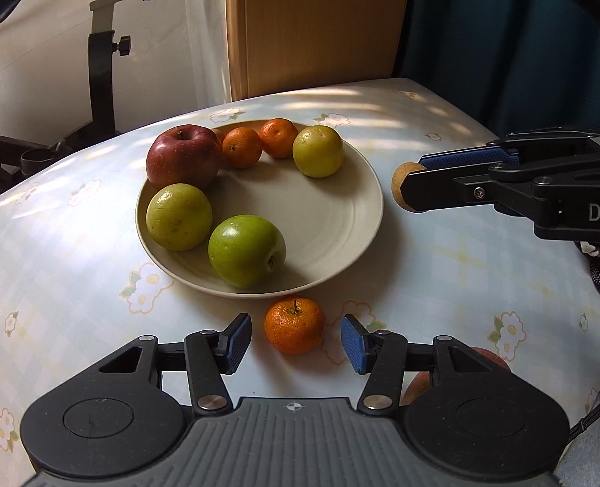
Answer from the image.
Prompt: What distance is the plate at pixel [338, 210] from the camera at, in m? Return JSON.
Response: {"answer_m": 0.229}

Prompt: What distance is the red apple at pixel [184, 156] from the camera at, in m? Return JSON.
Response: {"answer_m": 0.183}

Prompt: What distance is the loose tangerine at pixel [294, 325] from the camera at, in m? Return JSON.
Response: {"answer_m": 0.151}

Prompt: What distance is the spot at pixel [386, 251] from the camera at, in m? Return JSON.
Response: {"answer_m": 0.213}

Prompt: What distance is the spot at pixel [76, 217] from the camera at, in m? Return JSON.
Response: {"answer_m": 0.221}

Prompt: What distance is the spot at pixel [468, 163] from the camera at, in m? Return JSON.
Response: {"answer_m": 0.125}

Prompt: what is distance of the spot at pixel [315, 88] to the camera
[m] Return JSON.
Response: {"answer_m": 0.392}

